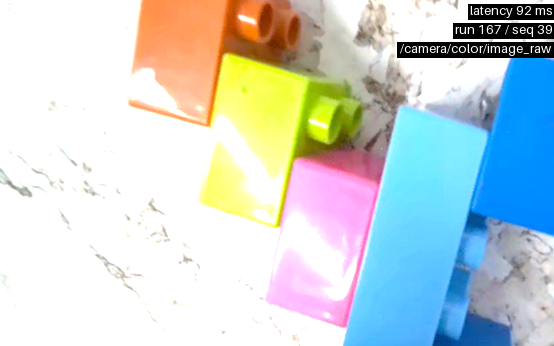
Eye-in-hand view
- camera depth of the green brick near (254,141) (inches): 4.3
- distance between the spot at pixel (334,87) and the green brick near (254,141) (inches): 0.9
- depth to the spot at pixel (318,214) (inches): 4.1
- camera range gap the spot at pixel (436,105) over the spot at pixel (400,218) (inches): 1.1
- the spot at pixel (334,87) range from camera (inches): 4.5
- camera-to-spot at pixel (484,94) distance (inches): 4.4
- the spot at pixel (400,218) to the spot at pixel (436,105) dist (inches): 1.6
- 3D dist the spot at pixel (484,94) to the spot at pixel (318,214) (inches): 2.1
